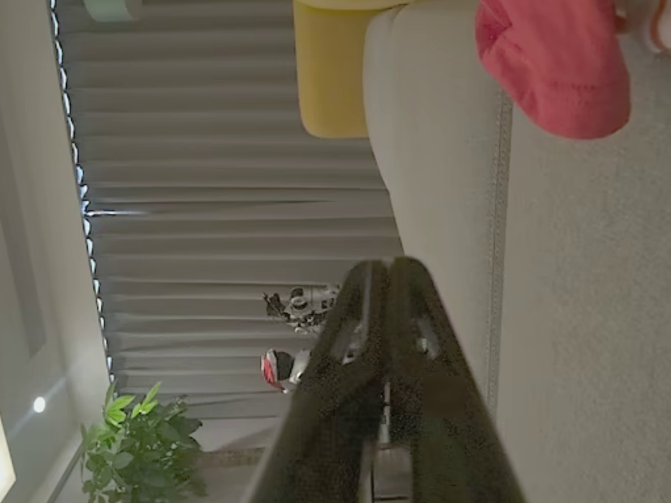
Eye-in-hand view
1. Which of these two is further from the camera: the spot at pixel [590, 497], the spot at pixel [131, 482]?
Farther: the spot at pixel [131, 482]
2. What's the straight distance from the spot at pixel [50, 91] over to the spot at pixel [472, 193]?
About 12.2 ft apart.
3. How long would a straight line from the spot at pixel [131, 482] to the spot at pixel [516, 75] be?
About 12.4 ft.
4. distance camera the spot at pixel [50, 91]
About 12.6 ft from the camera.
5. What's the distance from my viewpoint to the spot at pixel [41, 453]?
Roughly 13.8 ft from the viewpoint.
6. What distance is the spot at pixel [233, 41] from the camera at?
The camera is 12.3 ft from the spot at pixel [233, 41].
7. From the camera, how far is the spot at pixel [472, 193]?
Maybe 2.3 ft.
